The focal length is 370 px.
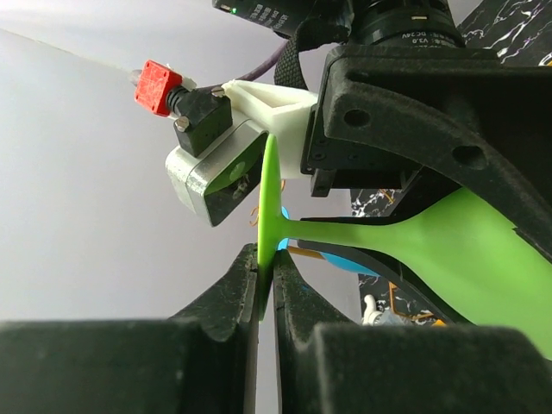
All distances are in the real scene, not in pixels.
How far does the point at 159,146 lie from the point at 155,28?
24.2 cm

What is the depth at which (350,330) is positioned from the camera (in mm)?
33

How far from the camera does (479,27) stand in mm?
704

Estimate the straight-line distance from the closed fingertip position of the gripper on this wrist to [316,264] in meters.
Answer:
0.730

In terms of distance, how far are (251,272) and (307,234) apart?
39mm

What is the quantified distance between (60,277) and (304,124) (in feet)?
2.070

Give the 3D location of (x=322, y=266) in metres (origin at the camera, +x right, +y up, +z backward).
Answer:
(0.107, -0.137, -0.866)

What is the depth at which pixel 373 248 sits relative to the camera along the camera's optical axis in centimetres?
15.1

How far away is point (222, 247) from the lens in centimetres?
78.3

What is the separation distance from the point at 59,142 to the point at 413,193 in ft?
2.506

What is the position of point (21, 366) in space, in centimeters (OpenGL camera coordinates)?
(-2.1, -1.3, -3.0)

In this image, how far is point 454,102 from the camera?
10.6cm

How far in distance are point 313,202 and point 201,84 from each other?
15.67 inches

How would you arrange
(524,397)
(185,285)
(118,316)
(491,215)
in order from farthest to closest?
1. (185,285)
2. (118,316)
3. (491,215)
4. (524,397)

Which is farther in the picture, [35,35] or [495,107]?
[35,35]

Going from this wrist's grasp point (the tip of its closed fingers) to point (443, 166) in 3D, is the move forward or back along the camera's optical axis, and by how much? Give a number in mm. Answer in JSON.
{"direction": "back", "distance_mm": 41}

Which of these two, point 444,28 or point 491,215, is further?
point 444,28

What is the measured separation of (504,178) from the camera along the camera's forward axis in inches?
3.90

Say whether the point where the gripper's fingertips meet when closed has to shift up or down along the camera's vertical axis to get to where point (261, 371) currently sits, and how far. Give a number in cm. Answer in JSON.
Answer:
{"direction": "down", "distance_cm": 29.2}

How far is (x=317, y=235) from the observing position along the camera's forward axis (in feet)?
0.483

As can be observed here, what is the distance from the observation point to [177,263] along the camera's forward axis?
0.727 m

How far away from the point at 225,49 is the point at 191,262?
465 millimetres

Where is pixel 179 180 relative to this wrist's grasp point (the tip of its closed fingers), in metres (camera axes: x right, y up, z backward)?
(-0.035, 0.030, -0.002)

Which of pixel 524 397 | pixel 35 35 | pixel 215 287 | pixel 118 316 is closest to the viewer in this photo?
pixel 524 397

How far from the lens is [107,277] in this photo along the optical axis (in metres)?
0.663

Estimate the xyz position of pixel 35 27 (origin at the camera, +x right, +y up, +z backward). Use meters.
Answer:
(-0.502, 0.376, -0.767)

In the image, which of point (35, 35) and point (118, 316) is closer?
point (118, 316)
